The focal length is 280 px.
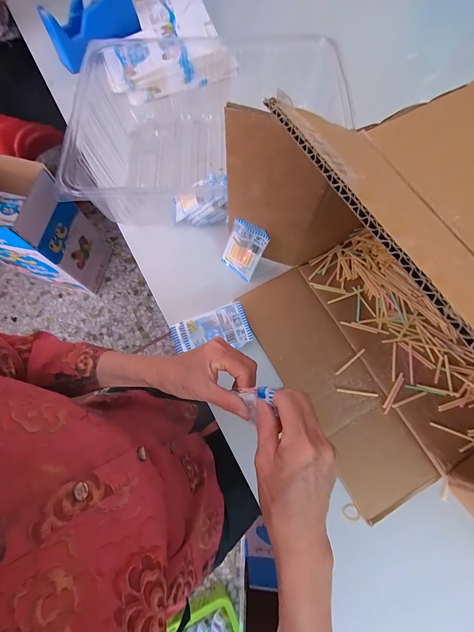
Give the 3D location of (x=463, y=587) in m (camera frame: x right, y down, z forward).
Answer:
(0.303, 0.363, 0.368)

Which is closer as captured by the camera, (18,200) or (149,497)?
(149,497)

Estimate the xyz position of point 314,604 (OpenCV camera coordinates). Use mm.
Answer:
(59, 220, 211)

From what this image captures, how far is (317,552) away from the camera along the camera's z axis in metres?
0.217

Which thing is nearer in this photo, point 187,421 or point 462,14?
point 187,421

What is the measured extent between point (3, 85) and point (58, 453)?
0.911m

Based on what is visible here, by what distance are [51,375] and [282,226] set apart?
1.180ft

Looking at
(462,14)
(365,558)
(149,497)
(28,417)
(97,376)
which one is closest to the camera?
(28,417)

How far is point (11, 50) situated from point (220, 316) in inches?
34.28

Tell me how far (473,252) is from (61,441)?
38.2cm

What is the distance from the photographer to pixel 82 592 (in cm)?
19.9

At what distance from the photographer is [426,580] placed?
387 millimetres

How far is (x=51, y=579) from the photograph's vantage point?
0.187 metres

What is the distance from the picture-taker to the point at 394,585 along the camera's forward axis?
0.399 metres

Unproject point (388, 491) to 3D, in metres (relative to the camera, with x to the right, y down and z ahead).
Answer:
(0.209, 0.242, 0.382)

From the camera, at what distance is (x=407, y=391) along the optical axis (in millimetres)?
422

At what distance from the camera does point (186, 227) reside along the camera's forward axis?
51.9 cm

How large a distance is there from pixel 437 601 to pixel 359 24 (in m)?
1.380

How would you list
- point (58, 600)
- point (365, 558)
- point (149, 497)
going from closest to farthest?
point (58, 600)
point (149, 497)
point (365, 558)

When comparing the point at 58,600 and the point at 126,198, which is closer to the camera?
the point at 58,600

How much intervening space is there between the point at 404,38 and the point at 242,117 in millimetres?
1093

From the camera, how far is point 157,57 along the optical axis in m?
0.584

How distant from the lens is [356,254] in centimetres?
48.5
